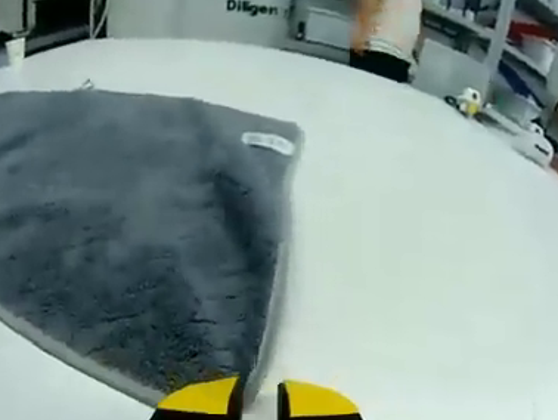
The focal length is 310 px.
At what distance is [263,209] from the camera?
0.209m

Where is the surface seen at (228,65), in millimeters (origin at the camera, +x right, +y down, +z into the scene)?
(-106, -322, 635)

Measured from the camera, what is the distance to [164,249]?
0.556ft

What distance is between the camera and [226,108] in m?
0.357

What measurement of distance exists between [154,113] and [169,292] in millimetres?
248

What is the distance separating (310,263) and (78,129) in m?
0.275

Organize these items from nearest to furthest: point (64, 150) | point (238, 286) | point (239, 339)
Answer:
1. point (239, 339)
2. point (238, 286)
3. point (64, 150)

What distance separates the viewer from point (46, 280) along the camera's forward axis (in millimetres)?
134

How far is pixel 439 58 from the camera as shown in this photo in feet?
5.085

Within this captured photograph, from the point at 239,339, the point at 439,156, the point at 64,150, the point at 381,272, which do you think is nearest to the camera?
the point at 239,339

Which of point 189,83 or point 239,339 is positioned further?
point 189,83

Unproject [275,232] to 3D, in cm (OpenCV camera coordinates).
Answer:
(-0.2, 1.4, 19.4)

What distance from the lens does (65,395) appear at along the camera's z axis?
9.1 cm

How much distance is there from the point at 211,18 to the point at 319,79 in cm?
228.6

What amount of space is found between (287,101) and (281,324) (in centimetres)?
38.5

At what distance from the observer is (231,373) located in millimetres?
119

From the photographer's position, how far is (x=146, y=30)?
230.6cm

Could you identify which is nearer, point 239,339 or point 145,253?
point 239,339

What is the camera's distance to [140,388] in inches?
4.13

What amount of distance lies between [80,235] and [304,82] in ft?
1.819

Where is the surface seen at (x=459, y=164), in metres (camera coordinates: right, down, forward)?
(0.278, -0.074, 0.419)

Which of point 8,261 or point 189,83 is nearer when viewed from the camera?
point 8,261

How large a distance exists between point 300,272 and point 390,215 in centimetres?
11.4
